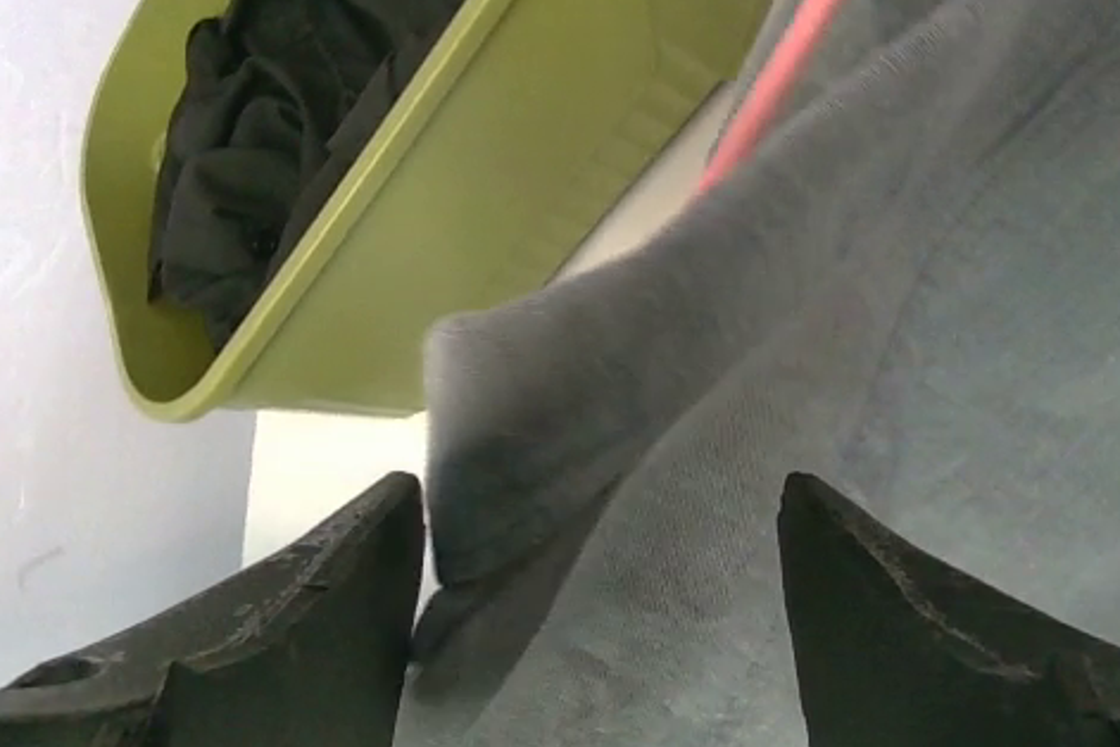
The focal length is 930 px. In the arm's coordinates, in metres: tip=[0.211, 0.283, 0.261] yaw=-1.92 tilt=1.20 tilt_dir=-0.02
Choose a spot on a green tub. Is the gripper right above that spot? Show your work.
Green tub: at (617, 5)
Where the gripper would land: (599, 490)
Gap right in the picture ≈ -0.118 m
Gap up in the picture ≈ 0.210 m
Picture right, in the arm's axes = (cos(yaw), sin(yaw)) = (cos(-1.92), sin(-1.92)) = (-0.342, -0.940)
Picture up, in the arm's axes = (-sin(yaw), cos(yaw)) = (0.940, -0.342)
Move = gap right × picture right + gap up × picture up = -0.118 × (-0.342, -0.940) + 0.210 × (0.940, -0.342) = (0.238, 0.039) m
Target = tip + move = (0.211, 0.283) + (0.238, 0.039) = (0.449, 0.322) m
Length of the move = √(0.238² + 0.039²) = 0.241 m
Lined up (within 0.02 m)? 0.241 ≥ 0.02, so no
